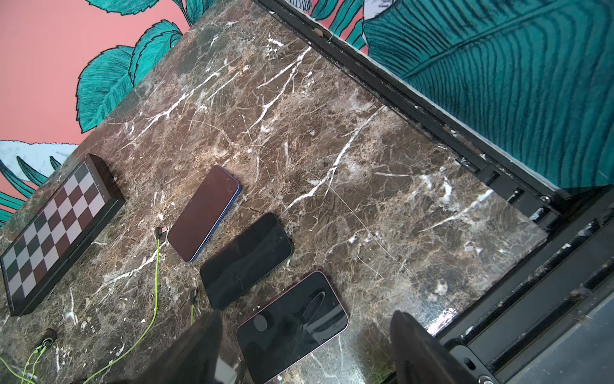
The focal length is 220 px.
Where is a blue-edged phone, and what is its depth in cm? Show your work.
Location: (218, 191)
Opposite edges: (177, 252), (230, 174)
Span in the image = √((230 − 177)² + (252 − 174)²) = 94 px
Physical span ≈ 14.6 cm
Distance from the camera = focal length × physical span / span in the image = 220 × 14.6 / 94 = 34.2 cm
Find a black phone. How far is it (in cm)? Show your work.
Location: (250, 256)
Opposite edges: (206, 292), (283, 230)
Span in the image = √((283 − 206)² + (292 − 230)²) = 99 px
Physical span ≈ 14.8 cm
Distance from the camera = focal length × physical span / span in the image = 220 × 14.8 / 99 = 32.9 cm
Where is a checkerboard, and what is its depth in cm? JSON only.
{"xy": [69, 227], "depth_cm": 41.0}
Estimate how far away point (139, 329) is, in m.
0.347
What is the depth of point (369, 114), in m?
0.320
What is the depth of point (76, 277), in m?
0.415
